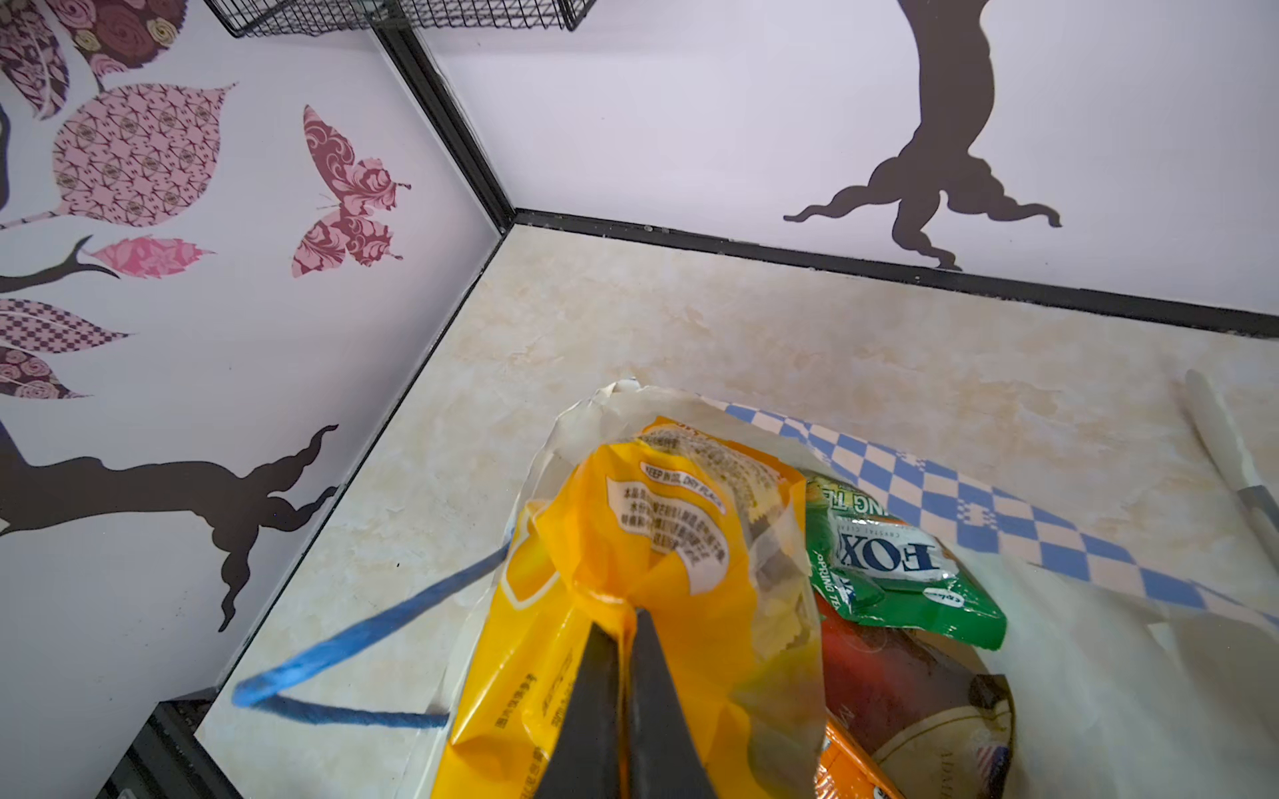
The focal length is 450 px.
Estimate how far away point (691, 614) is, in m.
0.09
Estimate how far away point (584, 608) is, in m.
0.09
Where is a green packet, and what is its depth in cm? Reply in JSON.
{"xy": [890, 578], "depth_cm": 26.5}
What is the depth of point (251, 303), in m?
0.49
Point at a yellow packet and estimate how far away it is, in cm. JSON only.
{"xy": [668, 531], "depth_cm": 10.0}
